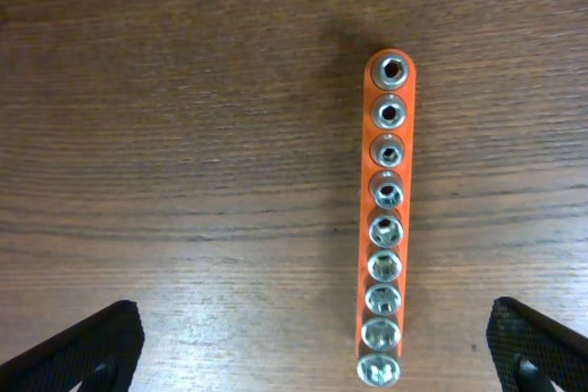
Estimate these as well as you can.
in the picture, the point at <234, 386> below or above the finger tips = Below.
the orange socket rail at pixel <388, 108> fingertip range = 7 cm.
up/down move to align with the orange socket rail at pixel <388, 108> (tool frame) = Up by 4 cm.
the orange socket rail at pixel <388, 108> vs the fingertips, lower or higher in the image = Higher.
